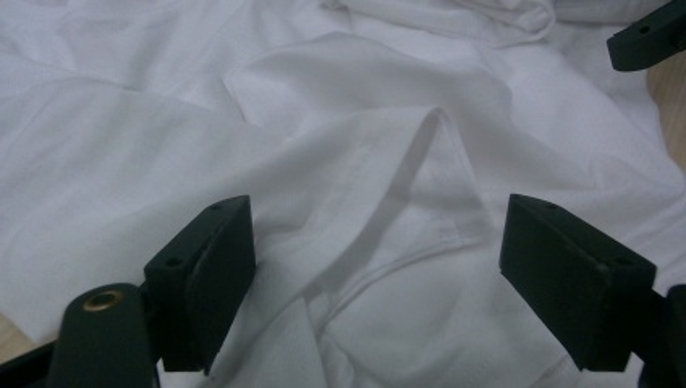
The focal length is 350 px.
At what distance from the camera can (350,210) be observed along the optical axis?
0.126m

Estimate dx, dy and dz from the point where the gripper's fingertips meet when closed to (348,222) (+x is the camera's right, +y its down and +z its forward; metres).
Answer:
(-0.008, 0.002, 0.008)

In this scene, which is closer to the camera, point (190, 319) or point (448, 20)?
point (190, 319)

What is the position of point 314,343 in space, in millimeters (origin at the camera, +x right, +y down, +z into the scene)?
(-8, 40, 95)

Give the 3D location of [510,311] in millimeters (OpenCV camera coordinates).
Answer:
(48, 33, 99)

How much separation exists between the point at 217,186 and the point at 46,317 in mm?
62

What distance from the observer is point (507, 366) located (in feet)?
0.302

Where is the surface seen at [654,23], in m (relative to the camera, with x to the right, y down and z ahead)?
(0.125, -0.069, 0.140)

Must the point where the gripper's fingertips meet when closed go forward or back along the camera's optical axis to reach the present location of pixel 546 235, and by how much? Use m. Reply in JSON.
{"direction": "back", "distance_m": 0.033}

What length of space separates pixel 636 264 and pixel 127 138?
17.8 centimetres

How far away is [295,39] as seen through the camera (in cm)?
19.4

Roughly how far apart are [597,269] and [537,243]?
1.8 centimetres

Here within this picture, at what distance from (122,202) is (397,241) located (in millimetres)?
102

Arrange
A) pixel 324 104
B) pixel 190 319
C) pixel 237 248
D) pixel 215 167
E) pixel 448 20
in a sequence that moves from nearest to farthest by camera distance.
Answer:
pixel 190 319, pixel 237 248, pixel 215 167, pixel 324 104, pixel 448 20

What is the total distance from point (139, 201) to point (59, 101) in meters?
0.081

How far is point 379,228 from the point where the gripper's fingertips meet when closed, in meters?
0.011

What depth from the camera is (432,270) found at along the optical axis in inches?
4.32

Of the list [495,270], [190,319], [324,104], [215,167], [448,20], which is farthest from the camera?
[448,20]

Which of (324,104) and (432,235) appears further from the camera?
(324,104)

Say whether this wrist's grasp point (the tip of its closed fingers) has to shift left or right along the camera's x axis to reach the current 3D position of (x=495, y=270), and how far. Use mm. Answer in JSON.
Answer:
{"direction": "right", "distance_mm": 38}

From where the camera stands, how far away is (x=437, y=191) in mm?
131

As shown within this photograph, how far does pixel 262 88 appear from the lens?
0.566 feet

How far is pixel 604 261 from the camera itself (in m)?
0.066

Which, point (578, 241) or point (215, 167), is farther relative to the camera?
point (215, 167)

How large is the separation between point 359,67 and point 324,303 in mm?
115

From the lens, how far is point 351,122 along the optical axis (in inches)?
6.00

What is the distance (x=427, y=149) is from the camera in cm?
14.6
